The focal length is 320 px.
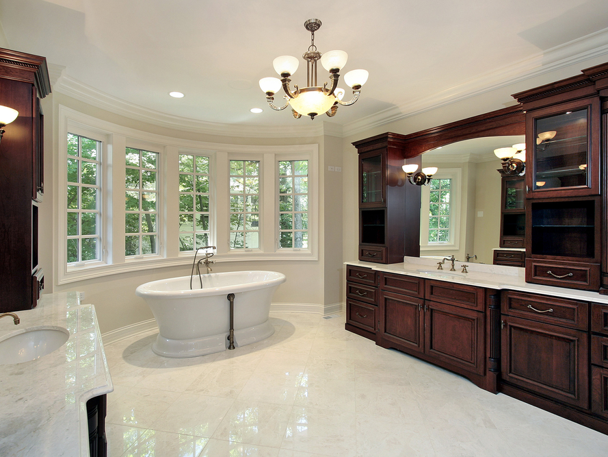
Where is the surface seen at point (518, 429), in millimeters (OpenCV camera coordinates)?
(1359, 1281, 2065)

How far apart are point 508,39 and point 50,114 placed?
3.83 metres

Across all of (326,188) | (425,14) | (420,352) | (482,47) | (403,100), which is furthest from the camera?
(326,188)

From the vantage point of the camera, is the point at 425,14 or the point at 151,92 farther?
the point at 151,92

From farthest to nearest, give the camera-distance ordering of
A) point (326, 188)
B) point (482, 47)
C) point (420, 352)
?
1. point (326, 188)
2. point (420, 352)
3. point (482, 47)

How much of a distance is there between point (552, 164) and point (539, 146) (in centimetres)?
16

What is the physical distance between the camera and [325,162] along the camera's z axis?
4460mm

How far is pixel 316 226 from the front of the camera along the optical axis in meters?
4.54

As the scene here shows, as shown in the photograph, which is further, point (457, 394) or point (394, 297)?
point (394, 297)

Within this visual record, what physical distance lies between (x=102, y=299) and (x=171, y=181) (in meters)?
1.60

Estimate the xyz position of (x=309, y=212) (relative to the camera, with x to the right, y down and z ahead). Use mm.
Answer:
(73, -238, 4637)

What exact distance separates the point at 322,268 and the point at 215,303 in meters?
1.75

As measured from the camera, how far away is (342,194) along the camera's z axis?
4.61m

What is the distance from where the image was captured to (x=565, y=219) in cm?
250

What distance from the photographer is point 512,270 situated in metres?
2.80

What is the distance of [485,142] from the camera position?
302 centimetres

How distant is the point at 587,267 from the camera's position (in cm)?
222

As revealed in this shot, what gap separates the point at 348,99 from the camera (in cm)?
359

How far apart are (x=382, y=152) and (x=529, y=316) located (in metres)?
2.11

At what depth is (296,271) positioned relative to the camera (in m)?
4.62

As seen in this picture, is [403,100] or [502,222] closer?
[502,222]

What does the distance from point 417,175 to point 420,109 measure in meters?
0.73

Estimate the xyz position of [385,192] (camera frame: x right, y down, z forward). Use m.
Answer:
(0.91, -0.40, 3.60)
